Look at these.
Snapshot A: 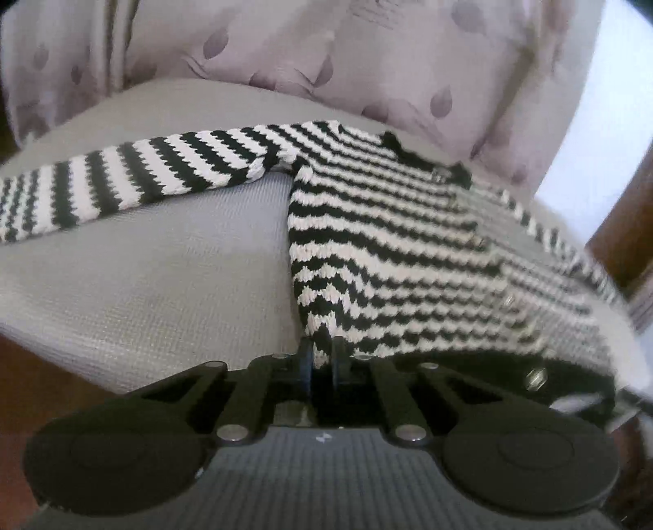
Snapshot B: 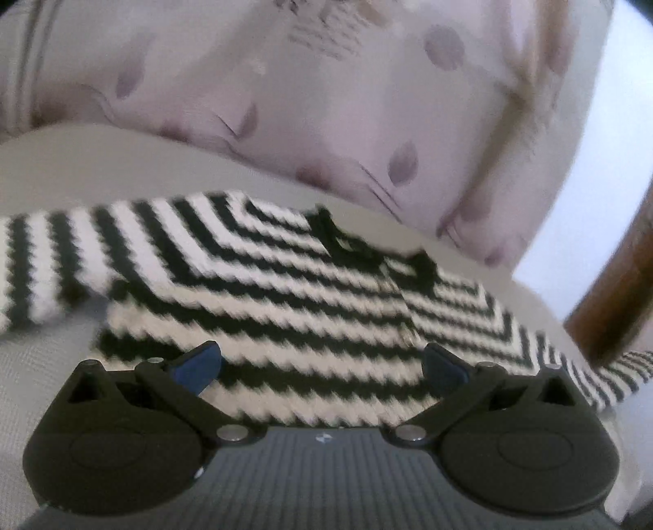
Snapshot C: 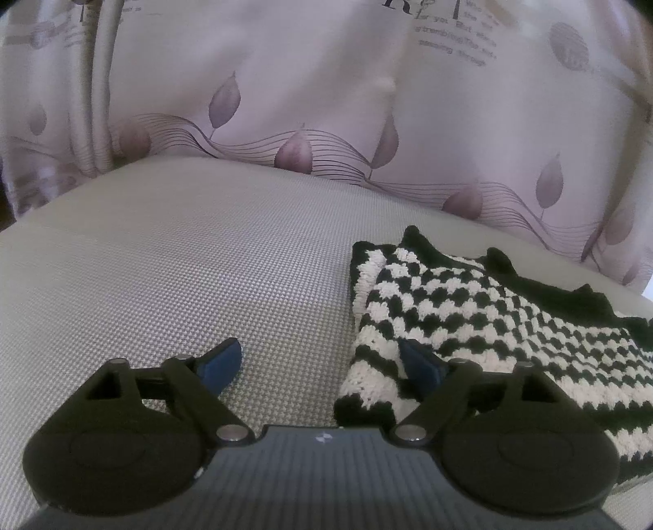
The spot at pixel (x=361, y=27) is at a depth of 296 millimeters.
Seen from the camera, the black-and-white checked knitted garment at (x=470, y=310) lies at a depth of 165 millimeters.
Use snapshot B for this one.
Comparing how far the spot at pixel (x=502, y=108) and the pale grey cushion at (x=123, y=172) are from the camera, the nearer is the pale grey cushion at (x=123, y=172).
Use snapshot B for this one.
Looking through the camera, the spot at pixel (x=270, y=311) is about 205 millimeters away.
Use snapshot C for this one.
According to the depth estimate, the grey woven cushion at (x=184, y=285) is 195 millimeters from the camera.
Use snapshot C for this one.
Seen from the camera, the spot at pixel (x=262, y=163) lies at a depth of 433 millimeters.
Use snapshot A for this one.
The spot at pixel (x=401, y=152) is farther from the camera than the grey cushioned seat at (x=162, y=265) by 262 millimeters.
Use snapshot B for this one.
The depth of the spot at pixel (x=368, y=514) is 38 millimeters.
